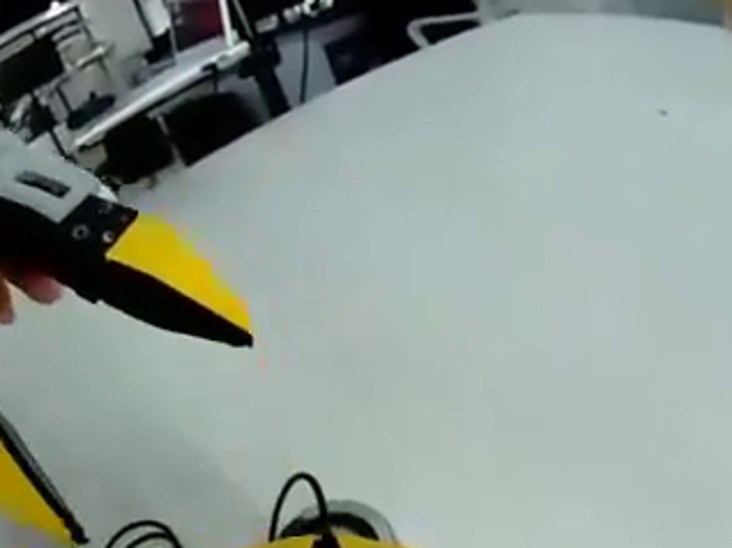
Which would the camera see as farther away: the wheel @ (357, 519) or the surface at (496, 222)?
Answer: the surface at (496, 222)
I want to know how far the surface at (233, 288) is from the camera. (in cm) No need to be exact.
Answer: 32 cm
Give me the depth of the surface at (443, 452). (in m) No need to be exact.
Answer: 0.18 m
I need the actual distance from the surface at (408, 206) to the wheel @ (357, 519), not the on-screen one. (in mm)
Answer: 241 mm
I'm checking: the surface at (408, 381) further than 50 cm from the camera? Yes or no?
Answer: no
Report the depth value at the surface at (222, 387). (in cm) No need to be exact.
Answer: 24 cm
